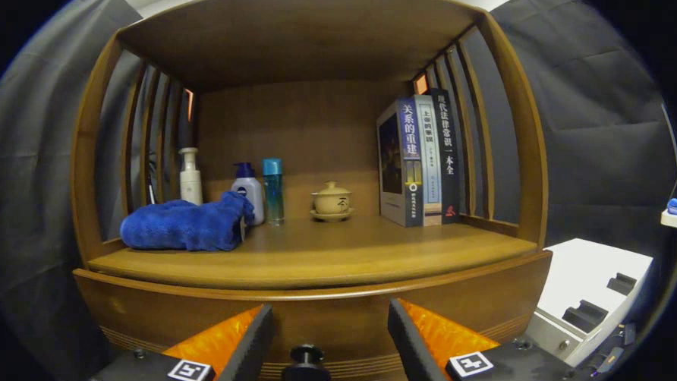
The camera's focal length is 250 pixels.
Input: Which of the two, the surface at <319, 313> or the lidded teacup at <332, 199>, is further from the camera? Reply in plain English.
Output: Of the surface at <319, 313> and the lidded teacup at <332, 199>, the more distant from the viewpoint is the lidded teacup at <332, 199>.
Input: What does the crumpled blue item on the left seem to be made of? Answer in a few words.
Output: Soft fabric
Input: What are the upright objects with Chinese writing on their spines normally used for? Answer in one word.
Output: Reading
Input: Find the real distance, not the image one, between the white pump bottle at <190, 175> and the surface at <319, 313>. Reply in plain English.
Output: Between the white pump bottle at <190, 175> and the surface at <319, 313>, the distance is 0.418 metres.
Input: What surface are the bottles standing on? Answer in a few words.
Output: A brown wooden shelf
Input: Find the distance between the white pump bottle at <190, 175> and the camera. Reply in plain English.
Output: The distance between the lens and the white pump bottle at <190, 175> is 0.440 metres.
